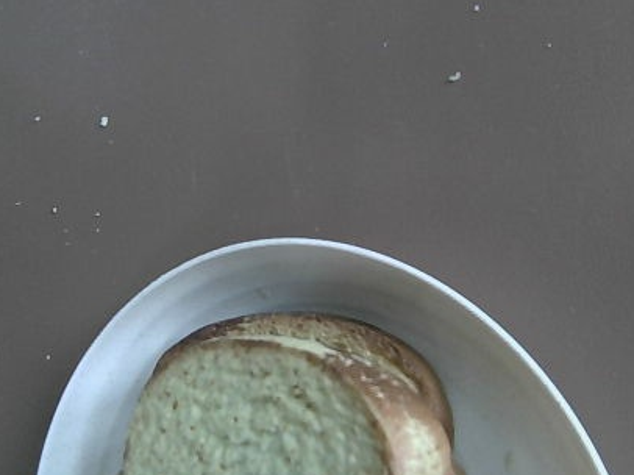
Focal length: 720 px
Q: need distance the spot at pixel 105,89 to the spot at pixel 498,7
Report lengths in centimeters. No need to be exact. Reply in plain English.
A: Straight-line distance, the spot at pixel 105,89 to the spot at pixel 498,7: 17 centimeters.
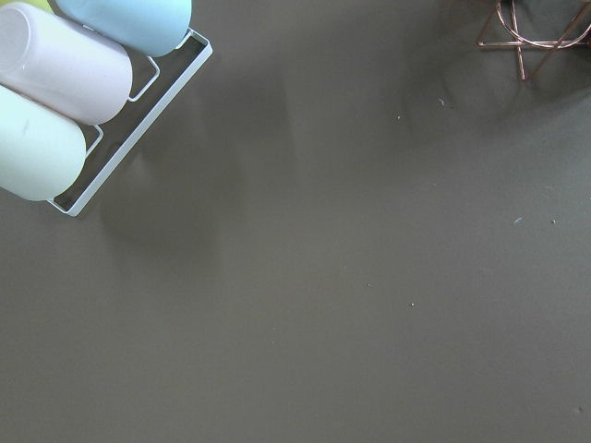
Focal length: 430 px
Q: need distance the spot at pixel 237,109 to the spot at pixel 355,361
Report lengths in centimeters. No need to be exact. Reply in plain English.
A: Straight-line distance, the spot at pixel 237,109 to the spot at pixel 355,361: 27 centimeters.
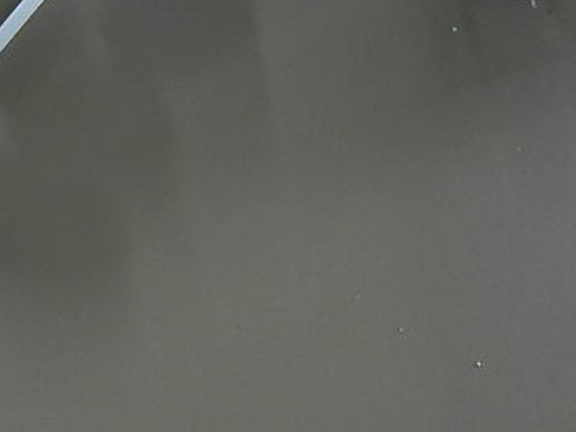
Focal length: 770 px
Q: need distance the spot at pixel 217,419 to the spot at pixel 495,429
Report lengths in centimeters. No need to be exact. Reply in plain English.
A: Straight-line distance, the spot at pixel 217,419 to the spot at pixel 495,429: 14 centimeters.
